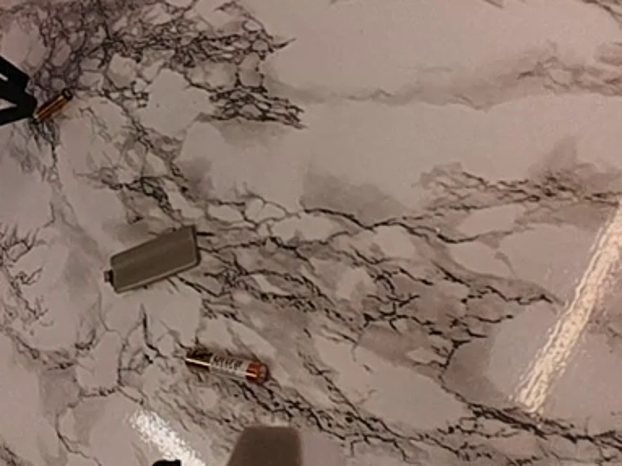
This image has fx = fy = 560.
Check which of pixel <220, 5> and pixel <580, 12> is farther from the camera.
Looking at pixel <220, 5> and pixel <580, 12>, the one further back is pixel <220, 5>.
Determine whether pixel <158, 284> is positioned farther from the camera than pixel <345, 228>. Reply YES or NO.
YES
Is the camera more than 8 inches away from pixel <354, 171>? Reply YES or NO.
YES
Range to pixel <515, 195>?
The image puts pixel <515, 195> at a depth of 9.0 inches.
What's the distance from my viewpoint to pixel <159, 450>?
Pixel <159, 450> sits 10.6 inches from the camera.
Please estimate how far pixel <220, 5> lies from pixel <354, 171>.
Measured point to point, pixel <220, 5> and pixel <354, 171> are 6.4 inches apart.
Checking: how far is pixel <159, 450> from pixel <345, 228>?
Straight-line distance, pixel <159, 450> to pixel <345, 228>: 5.9 inches.
